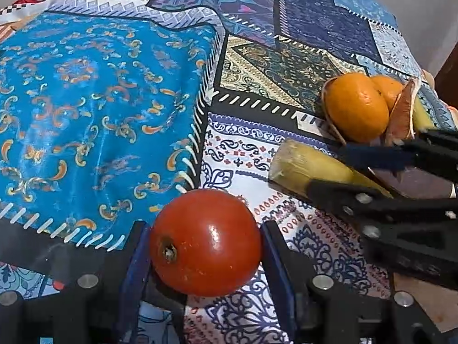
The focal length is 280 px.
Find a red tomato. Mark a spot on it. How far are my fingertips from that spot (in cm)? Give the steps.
Where the fingertips would meet: at (206, 229), depth ≈ 13.1 cm
Red tomato: at (205, 248), depth ≈ 9.7 cm
Ahead = object depth - fingertip depth = 9.7 - 13.1 = -3.4 cm
Right of the fingertips ≈ -0.1 cm
Down from the fingertips ≈ -0.2 cm
Straight-line distance = √(ahead² + right² + down²) = √((-3.4)² + (-0.1)² + (-0.2)²) = 3.4 cm
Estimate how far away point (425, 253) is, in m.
0.09
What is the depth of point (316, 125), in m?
0.26
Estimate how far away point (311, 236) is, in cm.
19.0
